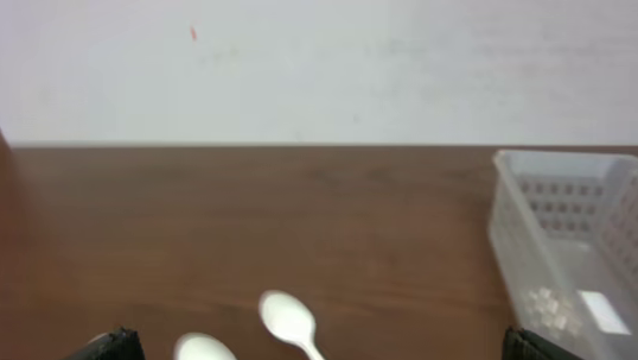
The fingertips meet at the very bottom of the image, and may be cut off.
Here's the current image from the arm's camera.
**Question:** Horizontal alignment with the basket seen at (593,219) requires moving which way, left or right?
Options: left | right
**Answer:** right

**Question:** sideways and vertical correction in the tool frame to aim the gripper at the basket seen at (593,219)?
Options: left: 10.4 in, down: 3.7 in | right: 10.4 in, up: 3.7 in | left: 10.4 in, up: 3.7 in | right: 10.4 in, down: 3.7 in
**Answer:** right: 10.4 in, down: 3.7 in

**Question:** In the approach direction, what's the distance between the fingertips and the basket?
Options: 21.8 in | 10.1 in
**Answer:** 10.1 in

